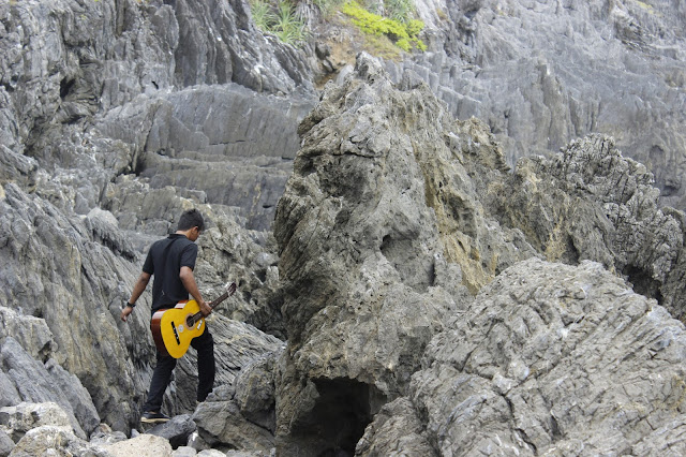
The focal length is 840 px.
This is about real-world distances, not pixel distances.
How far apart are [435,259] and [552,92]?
43006 millimetres

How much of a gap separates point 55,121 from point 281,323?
67.1 ft

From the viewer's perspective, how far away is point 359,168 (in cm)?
907

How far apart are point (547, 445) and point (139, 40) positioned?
3682cm

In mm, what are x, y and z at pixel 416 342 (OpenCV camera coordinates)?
(663, 1031, 7551)

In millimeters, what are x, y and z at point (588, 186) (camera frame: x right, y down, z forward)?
(6736, -1159, 22891)

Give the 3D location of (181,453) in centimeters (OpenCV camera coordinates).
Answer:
(-141, 197, 732)

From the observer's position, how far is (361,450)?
639 cm

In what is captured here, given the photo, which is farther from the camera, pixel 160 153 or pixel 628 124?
pixel 628 124

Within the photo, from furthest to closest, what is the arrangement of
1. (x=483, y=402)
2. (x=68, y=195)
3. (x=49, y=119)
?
(x=49, y=119)
(x=68, y=195)
(x=483, y=402)

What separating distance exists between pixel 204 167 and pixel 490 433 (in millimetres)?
28544

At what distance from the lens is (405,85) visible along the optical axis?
79.8 ft

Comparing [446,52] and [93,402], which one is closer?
[93,402]

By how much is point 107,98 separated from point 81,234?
25234 mm

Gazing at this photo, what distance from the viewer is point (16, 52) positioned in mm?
32312

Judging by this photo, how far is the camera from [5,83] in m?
32.2

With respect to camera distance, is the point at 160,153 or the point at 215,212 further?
the point at 160,153

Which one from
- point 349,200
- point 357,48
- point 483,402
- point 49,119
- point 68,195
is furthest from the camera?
point 357,48

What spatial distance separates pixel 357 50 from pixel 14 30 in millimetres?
21667

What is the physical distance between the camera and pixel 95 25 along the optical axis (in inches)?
1446

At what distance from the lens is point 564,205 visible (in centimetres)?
1912

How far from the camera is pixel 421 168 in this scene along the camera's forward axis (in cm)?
1070

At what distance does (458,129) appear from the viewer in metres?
17.3
